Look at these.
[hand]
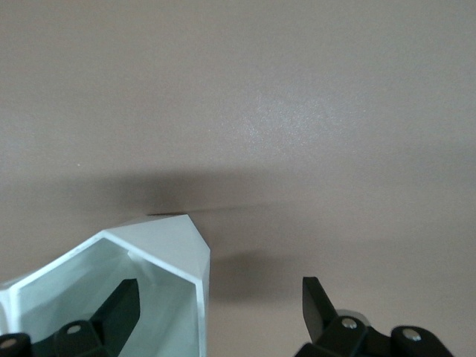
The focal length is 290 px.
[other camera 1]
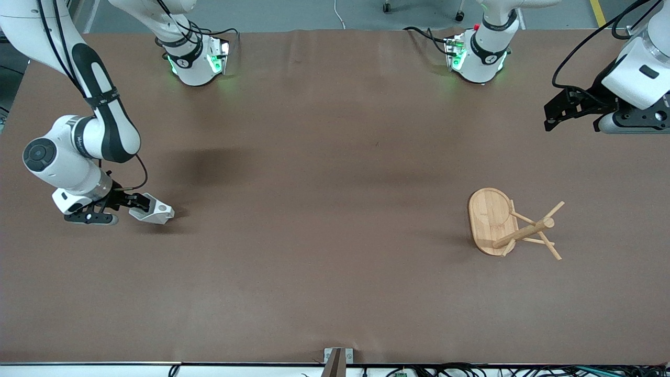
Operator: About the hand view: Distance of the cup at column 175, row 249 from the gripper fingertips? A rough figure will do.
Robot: I'd put it at 0.03 m.
